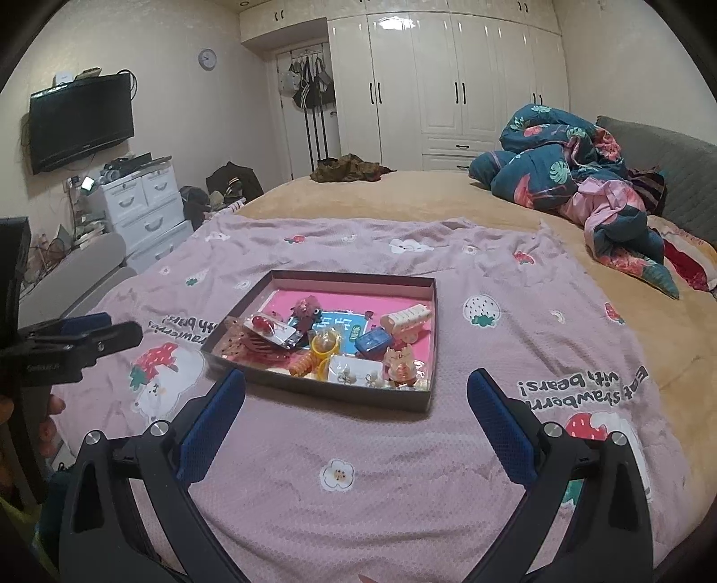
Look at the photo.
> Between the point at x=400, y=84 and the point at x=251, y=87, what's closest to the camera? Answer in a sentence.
The point at x=400, y=84 is closer to the camera.
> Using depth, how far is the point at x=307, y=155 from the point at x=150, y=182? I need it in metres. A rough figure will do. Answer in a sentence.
It comes to 2.4 m.
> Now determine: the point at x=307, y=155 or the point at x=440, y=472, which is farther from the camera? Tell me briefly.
Farther: the point at x=307, y=155
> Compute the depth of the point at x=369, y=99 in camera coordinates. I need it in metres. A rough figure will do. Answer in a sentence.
I'd say 2.1 m.
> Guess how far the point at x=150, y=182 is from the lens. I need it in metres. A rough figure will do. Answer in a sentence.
I'd estimate 1.2 m.
